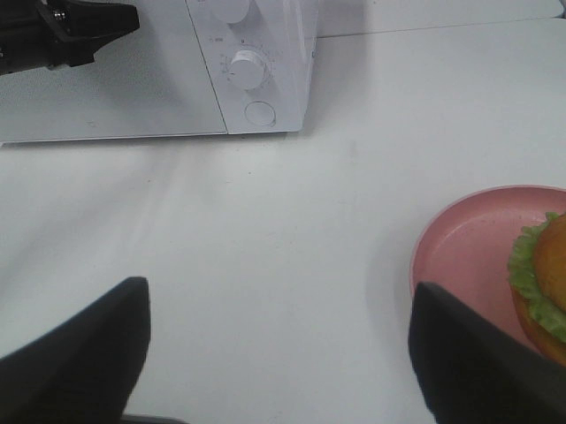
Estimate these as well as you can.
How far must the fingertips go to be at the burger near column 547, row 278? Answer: 9.3 in
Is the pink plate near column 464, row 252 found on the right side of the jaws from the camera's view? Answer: yes
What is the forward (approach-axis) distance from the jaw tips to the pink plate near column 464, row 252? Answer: 9.3 in
